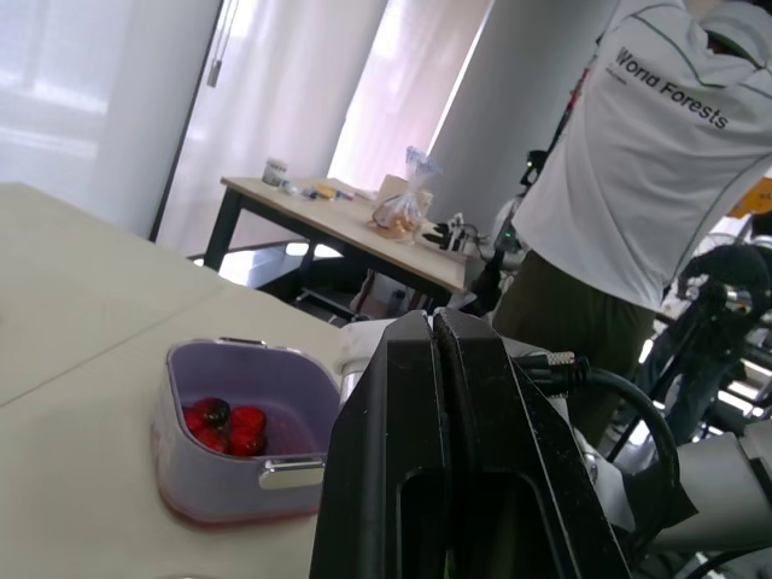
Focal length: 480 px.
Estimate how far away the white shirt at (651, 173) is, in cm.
88.5
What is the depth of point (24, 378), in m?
0.38
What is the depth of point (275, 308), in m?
0.73
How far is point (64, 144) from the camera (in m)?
0.95
